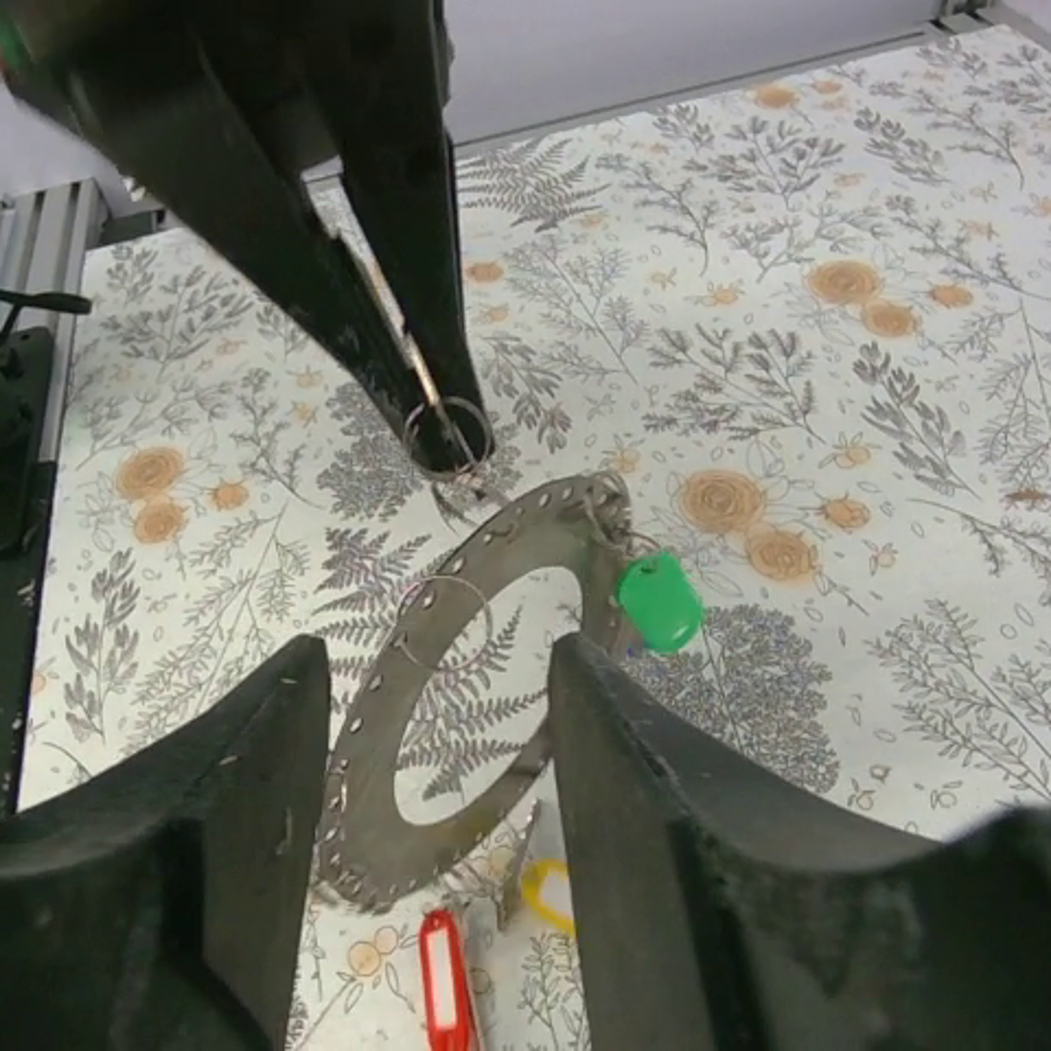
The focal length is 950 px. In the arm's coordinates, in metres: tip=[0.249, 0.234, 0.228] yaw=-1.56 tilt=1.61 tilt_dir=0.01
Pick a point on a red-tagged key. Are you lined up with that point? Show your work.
Red-tagged key: pixel (443, 953)
Spot straight below the gripper: (547, 1032)
Offset right in the picture ≈ -0.032 m
Offset up in the picture ≈ 0.021 m
Picture right, in the arm's axes = (cos(yaw), sin(yaw)) = (cos(-1.56), sin(-1.56)) = (0.011, -1.000)
Picture up, in the arm's axes = (-sin(yaw), cos(yaw)) = (1.000, 0.011)
Move = offset right × picture right + offset up × picture up = -0.032 × (0.011, -1.000) + 0.021 × (1.000, 0.011) = (0.021, 0.032) m
Target = tip + move = (0.249, 0.234) + (0.021, 0.032) = (0.270, 0.266) m
Distance to move = √(0.021² + 0.032²) = 0.038 m
Lined up (within 0.02 m)? 0.038 ≥ 0.02, so no
